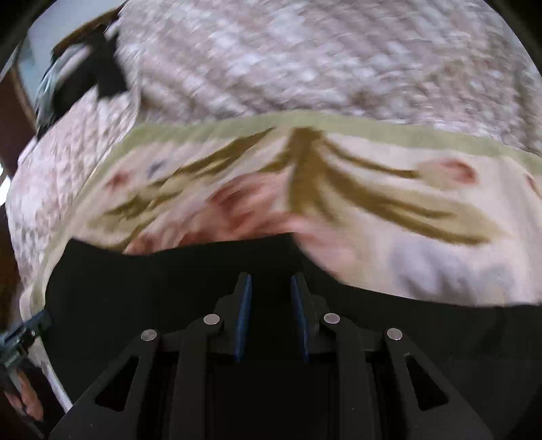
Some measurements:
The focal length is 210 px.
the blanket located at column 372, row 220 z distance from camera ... 159 mm
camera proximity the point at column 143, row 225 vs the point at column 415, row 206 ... the point at column 415, row 206
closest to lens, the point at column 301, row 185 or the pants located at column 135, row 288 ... the pants located at column 135, row 288
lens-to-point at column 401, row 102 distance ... 241 mm
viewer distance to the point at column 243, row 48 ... 260 mm
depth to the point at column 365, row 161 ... 204 mm
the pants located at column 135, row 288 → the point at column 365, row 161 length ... 262 mm
